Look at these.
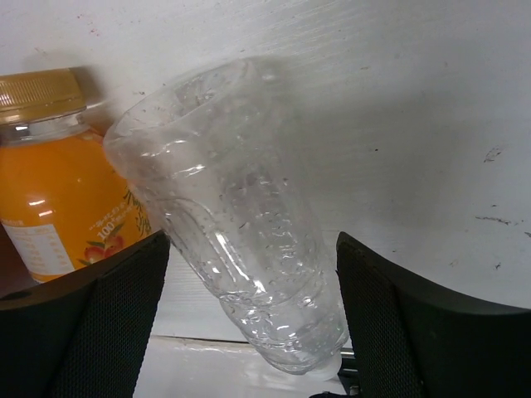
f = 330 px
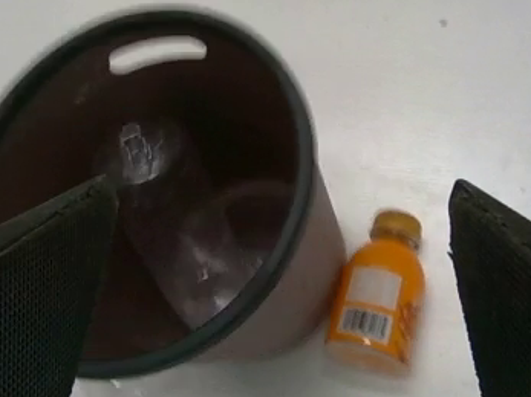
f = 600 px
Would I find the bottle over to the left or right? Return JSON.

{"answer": "right"}

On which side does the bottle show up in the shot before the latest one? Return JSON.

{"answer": "left"}

